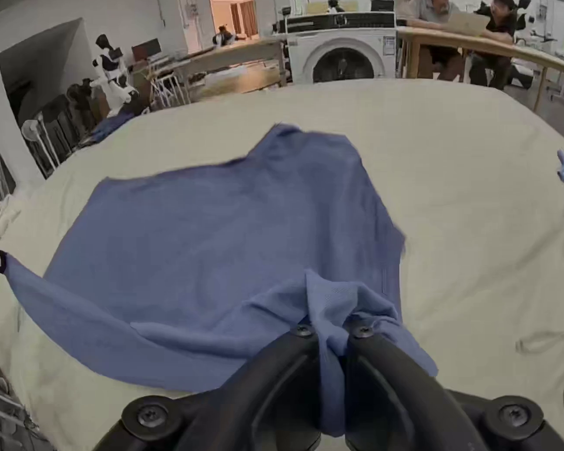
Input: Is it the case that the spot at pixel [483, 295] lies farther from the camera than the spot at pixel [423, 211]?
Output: nope
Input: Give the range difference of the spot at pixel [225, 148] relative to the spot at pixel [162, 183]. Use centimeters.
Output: 8.1 cm
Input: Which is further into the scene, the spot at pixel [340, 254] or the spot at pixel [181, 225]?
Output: the spot at pixel [181, 225]
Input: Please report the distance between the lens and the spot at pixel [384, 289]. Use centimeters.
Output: 22.4 cm
